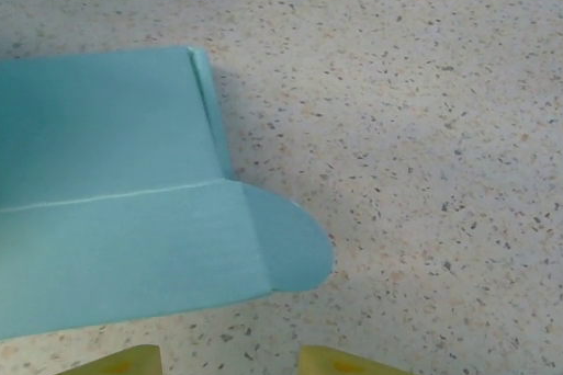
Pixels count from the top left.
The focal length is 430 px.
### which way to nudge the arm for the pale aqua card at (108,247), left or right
left

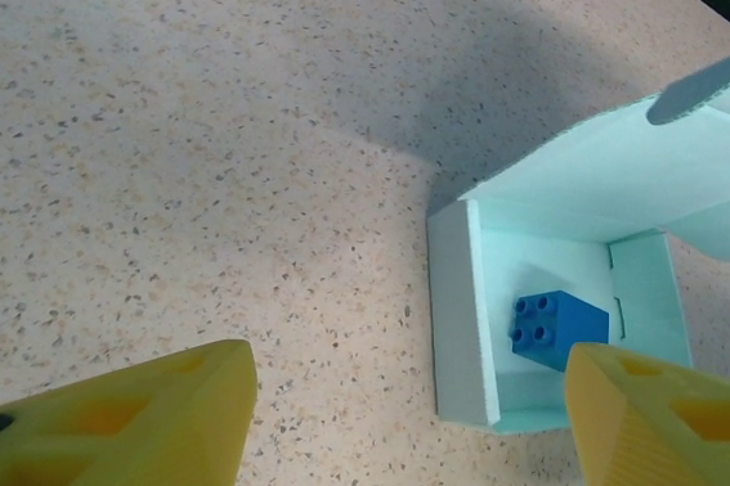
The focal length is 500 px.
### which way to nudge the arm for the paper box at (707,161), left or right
right

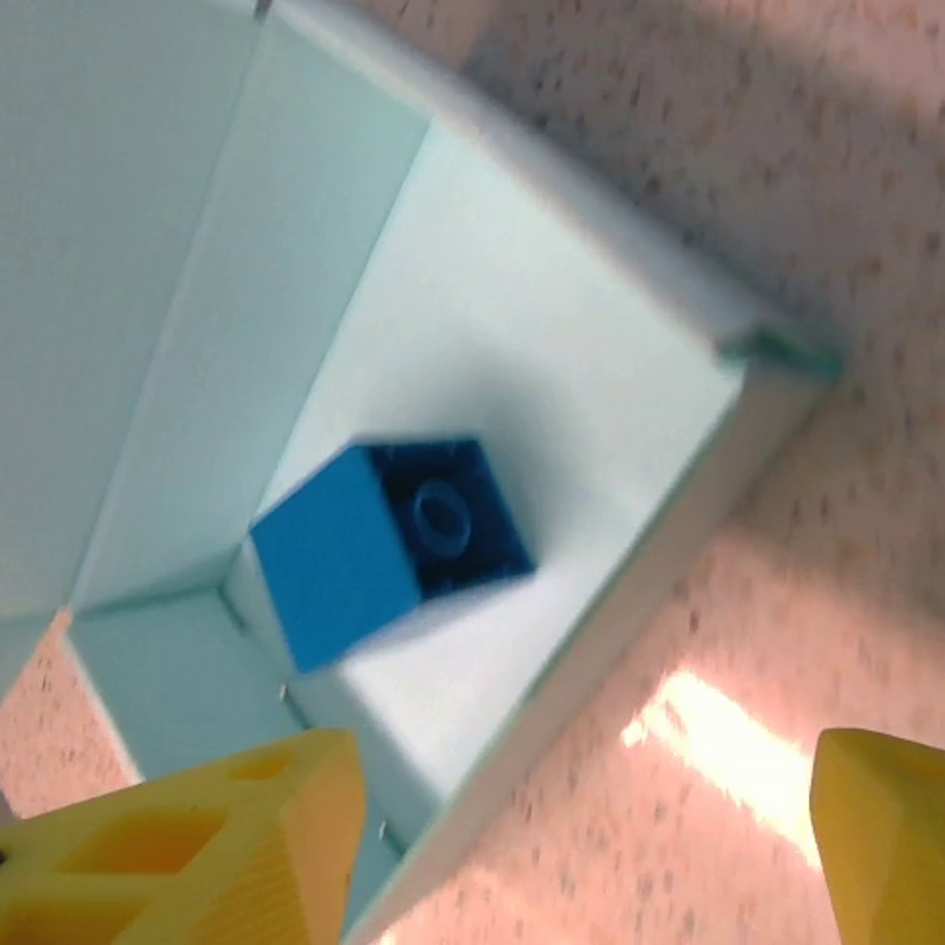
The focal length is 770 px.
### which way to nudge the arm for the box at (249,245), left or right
left

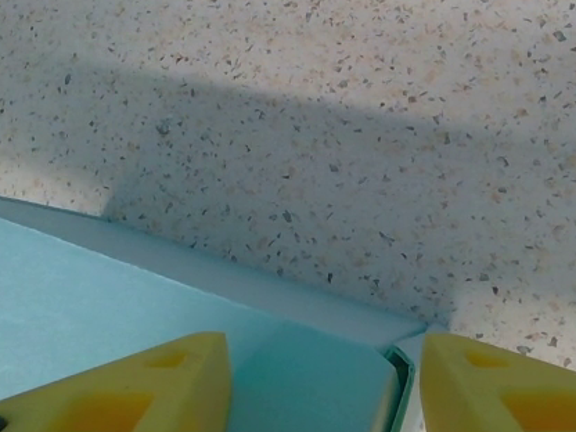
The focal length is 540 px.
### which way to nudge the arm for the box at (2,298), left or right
left

